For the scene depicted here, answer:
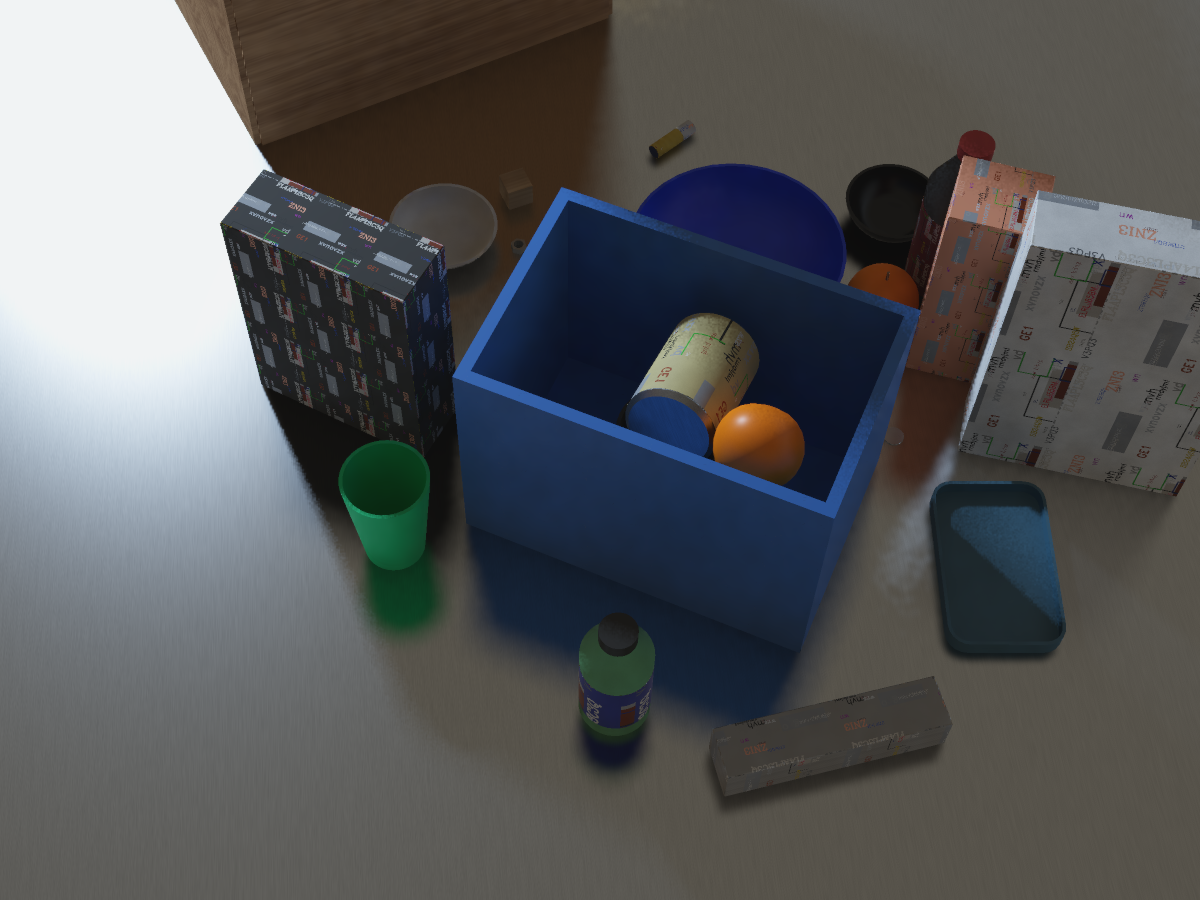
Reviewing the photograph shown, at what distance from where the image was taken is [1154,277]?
1305 millimetres

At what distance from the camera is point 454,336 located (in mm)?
1607

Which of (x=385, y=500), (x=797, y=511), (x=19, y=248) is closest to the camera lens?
(x=797, y=511)

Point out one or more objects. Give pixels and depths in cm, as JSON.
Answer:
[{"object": "bowl", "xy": [449, 220], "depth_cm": 167.3}, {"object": "can", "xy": [694, 383], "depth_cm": 134.1}]

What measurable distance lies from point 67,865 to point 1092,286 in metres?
0.885

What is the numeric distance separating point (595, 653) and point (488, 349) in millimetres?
243

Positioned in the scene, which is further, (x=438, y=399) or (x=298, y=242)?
(x=438, y=399)

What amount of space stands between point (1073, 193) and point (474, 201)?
1.884ft

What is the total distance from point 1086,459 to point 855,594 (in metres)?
0.235

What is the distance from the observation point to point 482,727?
140.7cm

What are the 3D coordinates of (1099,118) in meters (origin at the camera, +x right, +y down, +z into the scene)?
(0.494, -0.328, 1.760)

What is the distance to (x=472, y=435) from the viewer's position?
4.518 feet

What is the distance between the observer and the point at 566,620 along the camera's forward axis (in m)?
1.458

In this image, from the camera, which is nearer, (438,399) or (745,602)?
(745,602)

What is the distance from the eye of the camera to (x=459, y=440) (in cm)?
139.2

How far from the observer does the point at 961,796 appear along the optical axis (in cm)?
138.3

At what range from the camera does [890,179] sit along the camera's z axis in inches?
66.63

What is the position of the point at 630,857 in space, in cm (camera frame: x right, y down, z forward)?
(2.3, 31.0, 135.2)
